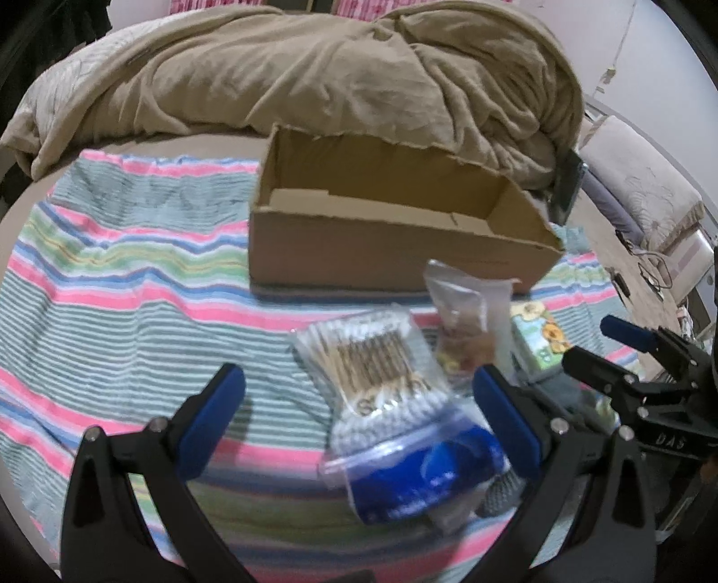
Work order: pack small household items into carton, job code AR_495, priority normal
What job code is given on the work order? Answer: AR_495
What is the depth value of the point near (538, 340)? A rough figure will do. Say it as you would aloud. Answer: Seventeen centimetres.
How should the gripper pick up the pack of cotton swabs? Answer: Grip it gently around the middle so the soft packaging isn't crushed or torn.
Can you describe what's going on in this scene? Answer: A robot or hand-held gripper with blue pads is reaching over a bed covered with a striped cloth. An open cardboard box sits on the cloth, with several small packaged items in front of it, including a pack of cotton swabs. A rumpled beige blanket lies behind the box, and part of another gripper shows at the right.
For this image, determine the depth of the point at (529, 263). A rough figure will do. Say it as you would aloud. Answer: Nineteen centimetres.
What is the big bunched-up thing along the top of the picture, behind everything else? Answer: A beige blanket
From the camera's viewpoint, is the point at (571, 245) closer in than the point near (422, 480)? Answer: No.
